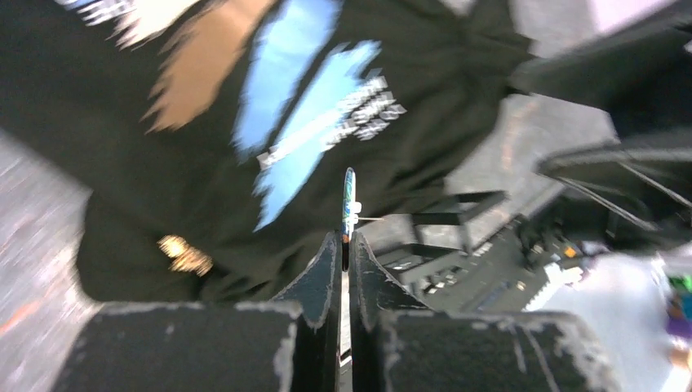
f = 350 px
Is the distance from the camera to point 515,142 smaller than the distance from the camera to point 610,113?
No.

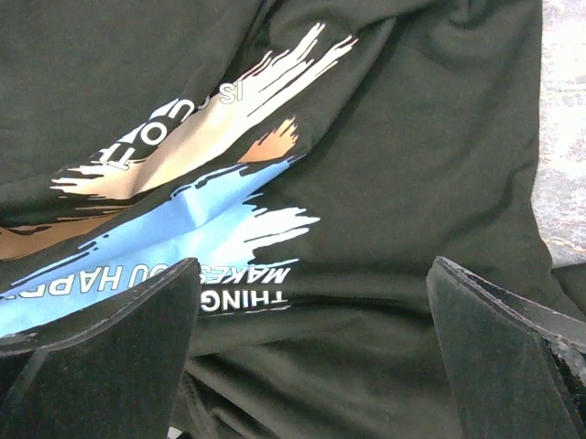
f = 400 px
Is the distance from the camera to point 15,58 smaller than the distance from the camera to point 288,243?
No.

